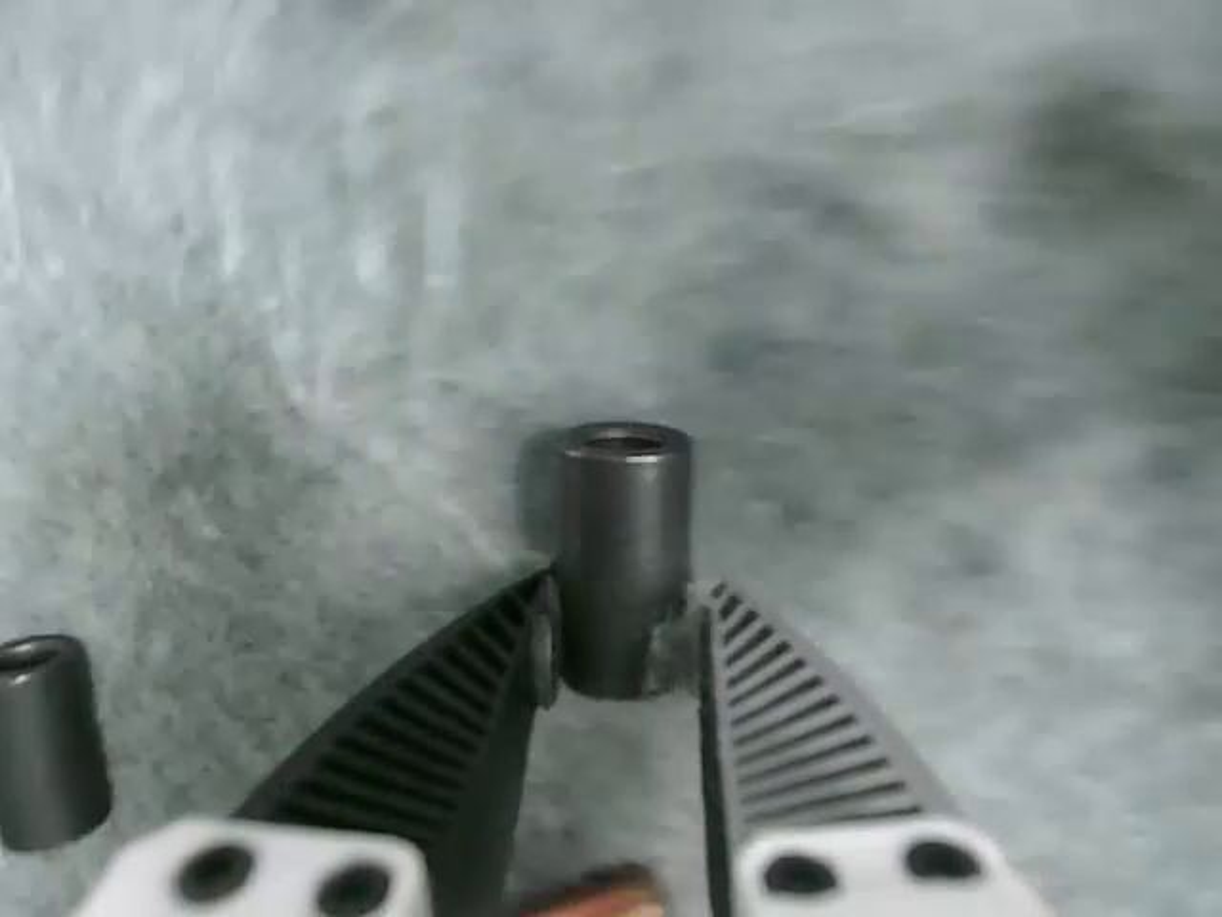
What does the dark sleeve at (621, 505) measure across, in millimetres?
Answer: Around 19 mm, I'd say.
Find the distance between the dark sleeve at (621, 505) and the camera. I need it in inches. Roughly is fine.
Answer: Looks like 4 in.
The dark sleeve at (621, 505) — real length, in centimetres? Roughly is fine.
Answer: Somewhere around 4 cm.
